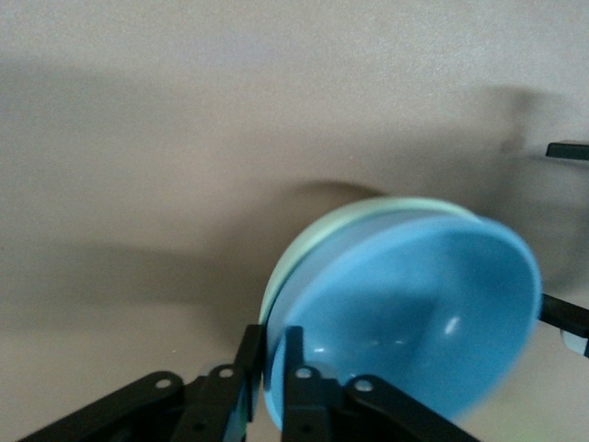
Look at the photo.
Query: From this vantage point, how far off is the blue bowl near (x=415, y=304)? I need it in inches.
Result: 7.6 in
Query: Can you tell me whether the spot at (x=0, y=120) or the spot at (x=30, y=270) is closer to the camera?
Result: the spot at (x=0, y=120)
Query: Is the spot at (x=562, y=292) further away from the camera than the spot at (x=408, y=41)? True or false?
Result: true
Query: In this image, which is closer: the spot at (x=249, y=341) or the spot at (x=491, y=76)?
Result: the spot at (x=249, y=341)
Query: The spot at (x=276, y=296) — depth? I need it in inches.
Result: 6.1 in
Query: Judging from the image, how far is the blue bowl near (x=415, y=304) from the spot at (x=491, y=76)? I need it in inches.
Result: 5.0 in
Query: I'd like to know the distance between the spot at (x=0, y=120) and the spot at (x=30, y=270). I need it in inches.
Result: 3.1 in
